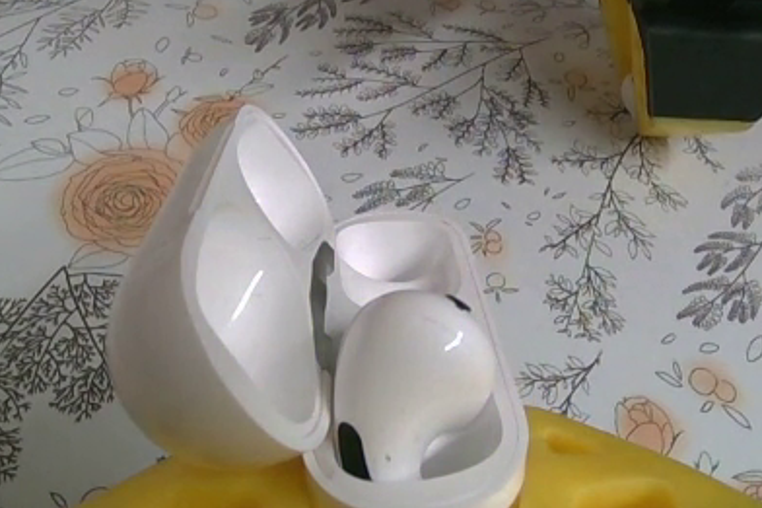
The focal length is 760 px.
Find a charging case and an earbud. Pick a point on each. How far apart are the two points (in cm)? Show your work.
Charging case: pixel (243, 290), depth ≈ 6.9 cm
Earbud: pixel (416, 362), depth ≈ 6.7 cm
Difference across the image ≈ 1.7 cm
Depth difference = 6.9 - 6.7 = 0.2 cm
Total distance = √(difference across the image² + depth difference²) = √(1.7² + 0.2²) = 1.7 cm
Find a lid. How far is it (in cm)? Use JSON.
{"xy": [212, 326], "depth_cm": 6.1}
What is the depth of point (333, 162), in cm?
25.2
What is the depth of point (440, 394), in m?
0.067
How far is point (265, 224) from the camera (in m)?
0.084
